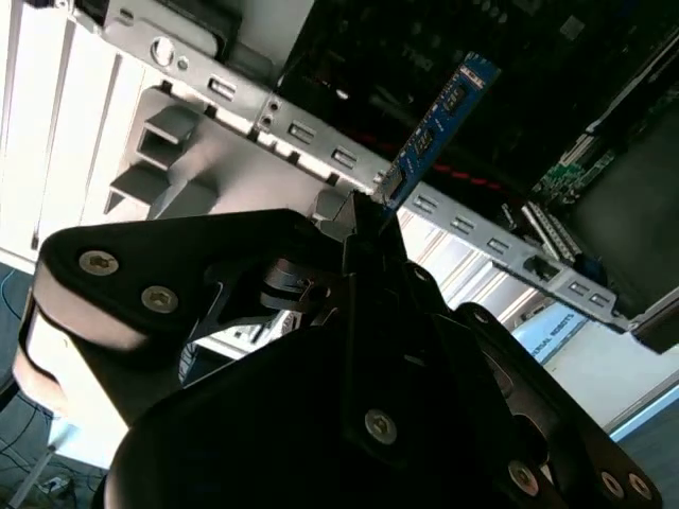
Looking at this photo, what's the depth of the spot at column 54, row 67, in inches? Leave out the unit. 13.4
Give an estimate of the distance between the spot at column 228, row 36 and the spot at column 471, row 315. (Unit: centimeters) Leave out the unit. 14.3
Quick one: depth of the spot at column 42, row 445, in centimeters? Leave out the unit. 219.8
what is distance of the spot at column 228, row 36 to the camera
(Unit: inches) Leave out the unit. 6.7
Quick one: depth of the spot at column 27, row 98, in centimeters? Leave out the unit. 35.7
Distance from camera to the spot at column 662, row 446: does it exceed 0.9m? yes
